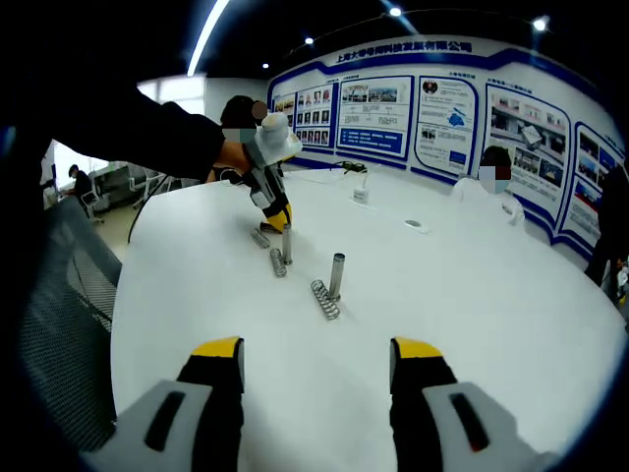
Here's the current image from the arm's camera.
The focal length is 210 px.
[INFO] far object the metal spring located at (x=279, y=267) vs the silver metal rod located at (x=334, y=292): The metal spring
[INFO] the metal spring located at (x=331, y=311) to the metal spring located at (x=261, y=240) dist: 18 centimetres
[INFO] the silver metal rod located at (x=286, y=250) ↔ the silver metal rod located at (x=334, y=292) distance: 9 centimetres
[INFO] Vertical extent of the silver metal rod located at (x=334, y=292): 6 centimetres
